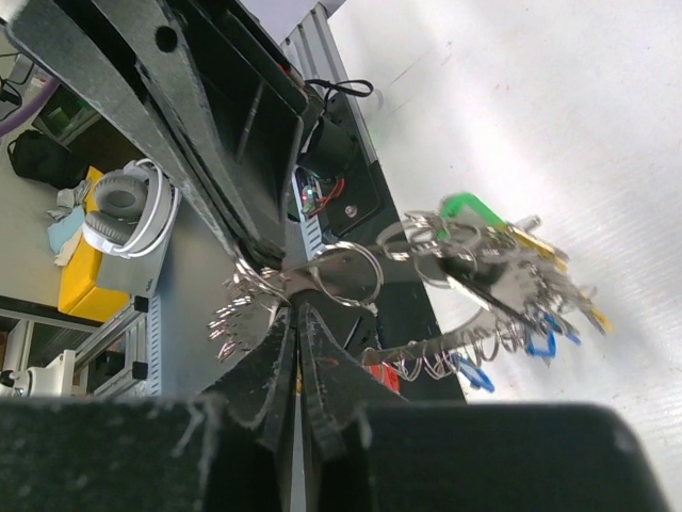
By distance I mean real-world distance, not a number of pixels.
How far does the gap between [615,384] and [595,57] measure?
26.1cm

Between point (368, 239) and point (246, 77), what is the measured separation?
319 mm

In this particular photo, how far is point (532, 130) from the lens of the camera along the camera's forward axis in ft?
1.341

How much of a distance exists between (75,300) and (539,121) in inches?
92.40

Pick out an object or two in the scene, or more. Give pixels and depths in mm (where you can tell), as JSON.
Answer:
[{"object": "yellow tag", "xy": [598, 318], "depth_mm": 332}, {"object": "small split ring", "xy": [346, 273]}, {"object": "green tag", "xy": [470, 202]}]

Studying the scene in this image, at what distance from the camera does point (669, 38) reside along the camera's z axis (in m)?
0.361

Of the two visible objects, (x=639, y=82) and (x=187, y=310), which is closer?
(x=639, y=82)

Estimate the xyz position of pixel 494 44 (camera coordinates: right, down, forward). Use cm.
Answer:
(14.9, -20.7, 46.3)

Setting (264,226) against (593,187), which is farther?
(593,187)

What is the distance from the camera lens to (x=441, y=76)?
1.623ft

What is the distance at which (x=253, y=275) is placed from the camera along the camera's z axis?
0.487 feet

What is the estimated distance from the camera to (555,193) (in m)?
0.379

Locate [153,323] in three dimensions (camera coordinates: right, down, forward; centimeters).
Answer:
(-31.4, 11.3, 74.5)

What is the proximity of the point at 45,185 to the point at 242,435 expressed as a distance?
10.236ft

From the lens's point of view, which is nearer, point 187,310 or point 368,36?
point 368,36

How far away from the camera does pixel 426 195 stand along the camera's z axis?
461 mm

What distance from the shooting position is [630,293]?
1.066 ft

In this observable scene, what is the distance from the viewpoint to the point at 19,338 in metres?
2.273
